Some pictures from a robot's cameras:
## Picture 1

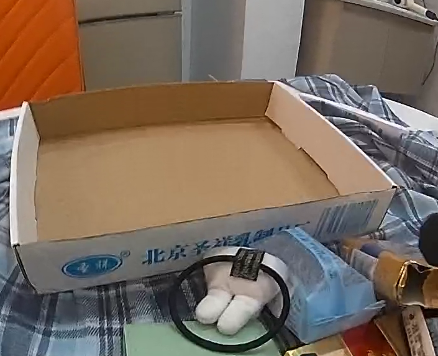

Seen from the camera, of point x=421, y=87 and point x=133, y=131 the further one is point x=421, y=87.
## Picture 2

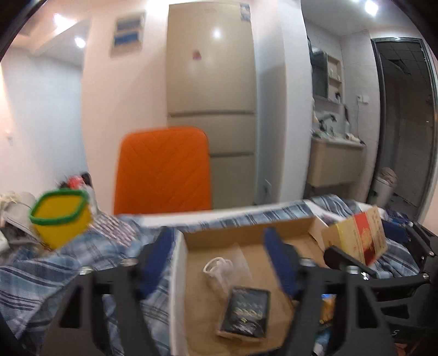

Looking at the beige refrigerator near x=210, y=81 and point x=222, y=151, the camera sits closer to the beige refrigerator near x=210, y=81.
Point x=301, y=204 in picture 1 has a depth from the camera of 21.4 cm.
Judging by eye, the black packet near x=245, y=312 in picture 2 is 13.7 cm from the camera.
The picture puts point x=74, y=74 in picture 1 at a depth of 53.7 cm.
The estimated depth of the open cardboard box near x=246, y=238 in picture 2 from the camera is 25.7 cm.
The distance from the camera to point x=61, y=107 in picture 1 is 31.2 cm.
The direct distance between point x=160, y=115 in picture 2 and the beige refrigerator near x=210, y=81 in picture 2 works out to 66.2 cm.
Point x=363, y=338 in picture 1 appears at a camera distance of 16.2 cm.
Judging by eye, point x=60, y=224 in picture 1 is 23.3 cm from the camera.
